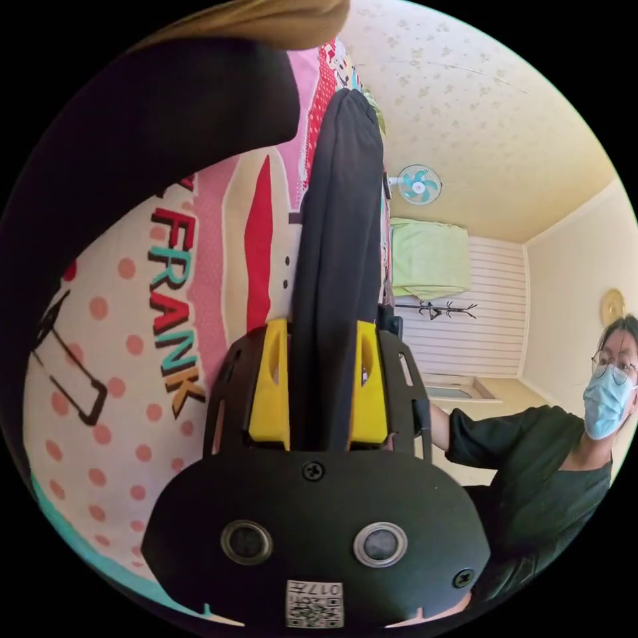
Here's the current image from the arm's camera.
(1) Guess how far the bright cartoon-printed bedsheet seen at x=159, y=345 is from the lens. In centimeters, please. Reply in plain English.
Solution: In this image, the depth of the bright cartoon-printed bedsheet seen at x=159, y=345 is roughly 6.2 cm.
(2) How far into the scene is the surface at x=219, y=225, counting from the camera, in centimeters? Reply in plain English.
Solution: The estimated depth of the surface at x=219, y=225 from the camera is 8.6 cm.
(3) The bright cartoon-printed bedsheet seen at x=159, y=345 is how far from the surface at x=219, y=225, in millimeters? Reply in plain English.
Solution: The actual distance between the surface at x=219, y=225 and the bright cartoon-printed bedsheet seen at x=159, y=345 is close to 70 mm.
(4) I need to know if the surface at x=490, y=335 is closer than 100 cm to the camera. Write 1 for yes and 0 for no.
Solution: 0
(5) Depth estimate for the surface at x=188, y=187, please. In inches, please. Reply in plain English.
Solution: The depth of the surface at x=188, y=187 is 2.5 in.
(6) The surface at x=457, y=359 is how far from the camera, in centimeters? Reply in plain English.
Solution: The surface at x=457, y=359 appears at a camera distance of 240.2 cm.
